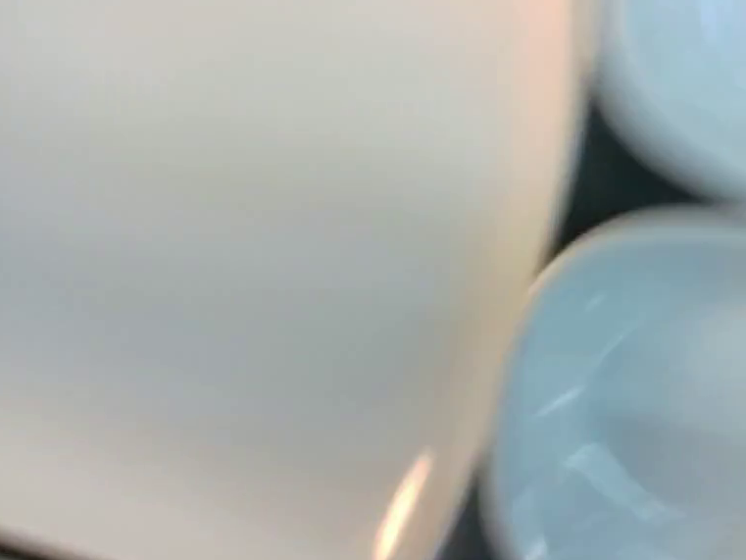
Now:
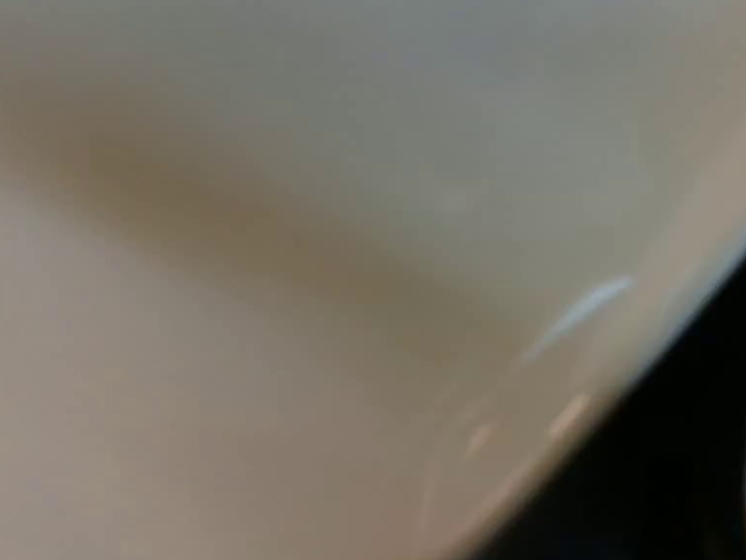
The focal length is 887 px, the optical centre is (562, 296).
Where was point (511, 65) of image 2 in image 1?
[426, 388]
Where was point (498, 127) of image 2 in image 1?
[429, 411]
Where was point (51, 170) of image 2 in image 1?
[279, 466]
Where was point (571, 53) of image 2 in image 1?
[447, 377]
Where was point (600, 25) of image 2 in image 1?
[455, 364]
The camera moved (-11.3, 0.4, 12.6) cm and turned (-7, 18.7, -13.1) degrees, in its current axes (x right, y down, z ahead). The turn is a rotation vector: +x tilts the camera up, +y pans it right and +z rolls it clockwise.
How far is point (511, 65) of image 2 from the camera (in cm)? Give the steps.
Match in image 1: (426, 388)
Lens distortion: small
With the camera's turn undone = (426, 388) rotated by (7, -18.7, 13.1) degrees = (98, 211)
Parallax in x = 98 - 511 = -413 px
Pixels from centre = 98 - 562 = -464 px
Depth = (focal length * move right - pixels from centre * move ahead) / parallax = (887 * (-11.3) - (-464) * 12.6) / (-413) = (-10023.1 - (-5846.4)) / (-413) = -4176.7 / (-413) = 10.1 cm
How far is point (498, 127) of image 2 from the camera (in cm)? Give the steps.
Match in image 1: (429, 411)
Lens distortion: small
With the camera's turn undone = (429, 411) rotated by (7, -18.7, 13.1) degrees = (97, 237)
Parallax in x = 97 - 498 = -401 px
Pixels from centre = 97 - 562 = -465 px
Depth = (focal length * move right - pixels from centre * move ahead) / parallax = (887 * (-11.3) - (-465) * 12.6) / (-401) = (-10023.1 - (-5859)) / (-401) = -4164.1 / (-401) = 10.4 cm
